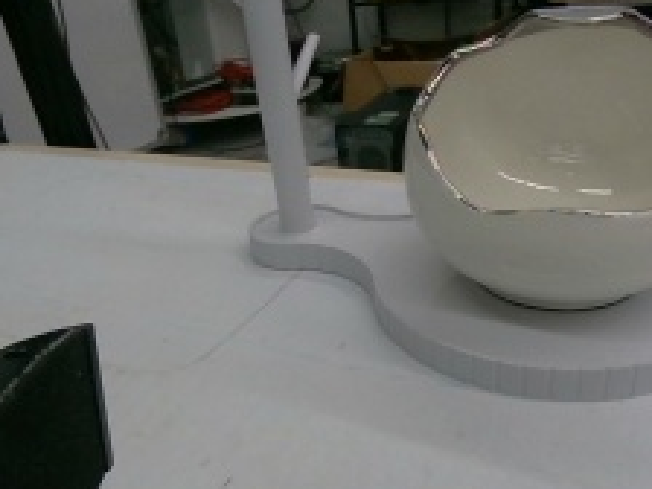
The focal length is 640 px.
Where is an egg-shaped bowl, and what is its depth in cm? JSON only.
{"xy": [577, 164], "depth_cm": 30.4}
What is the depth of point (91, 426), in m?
0.090
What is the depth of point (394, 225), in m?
0.361
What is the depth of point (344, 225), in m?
0.367
